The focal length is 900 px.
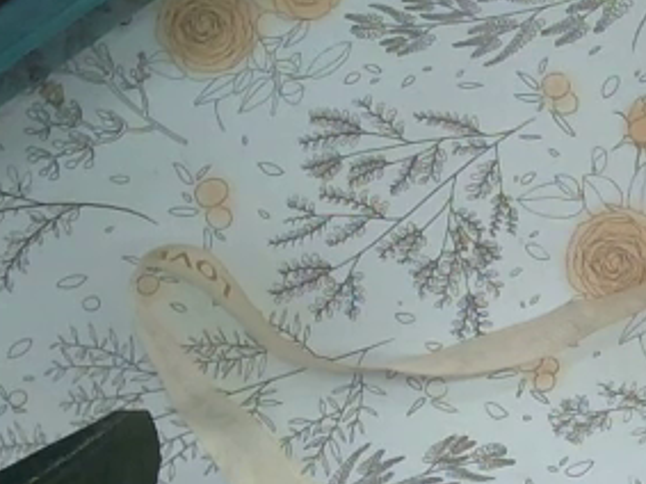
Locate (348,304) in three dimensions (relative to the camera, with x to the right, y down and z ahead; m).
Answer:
(0.010, 0.024, 0.342)

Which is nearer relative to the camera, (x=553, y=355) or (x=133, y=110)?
(x=553, y=355)

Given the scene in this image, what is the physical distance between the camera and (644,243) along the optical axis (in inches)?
13.20

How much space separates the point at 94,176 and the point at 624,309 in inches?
8.22

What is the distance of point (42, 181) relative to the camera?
35.8 cm

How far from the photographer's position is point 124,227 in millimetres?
353

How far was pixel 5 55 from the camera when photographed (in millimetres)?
277

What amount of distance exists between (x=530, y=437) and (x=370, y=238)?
97mm

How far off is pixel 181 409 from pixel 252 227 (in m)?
0.074

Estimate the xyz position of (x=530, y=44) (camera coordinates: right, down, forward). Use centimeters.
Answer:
(8.1, -7.6, 35.0)

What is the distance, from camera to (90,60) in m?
0.363

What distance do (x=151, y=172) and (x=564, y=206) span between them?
15.9 centimetres

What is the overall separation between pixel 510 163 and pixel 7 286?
197 mm

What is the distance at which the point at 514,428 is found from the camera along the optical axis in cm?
33.0

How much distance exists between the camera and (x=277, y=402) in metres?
0.339

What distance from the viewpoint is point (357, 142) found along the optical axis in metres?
0.350

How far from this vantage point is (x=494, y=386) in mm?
333

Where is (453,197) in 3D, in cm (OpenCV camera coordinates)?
(5.0, -1.7, 34.4)

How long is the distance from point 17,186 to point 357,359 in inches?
5.73

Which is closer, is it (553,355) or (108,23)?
(553,355)
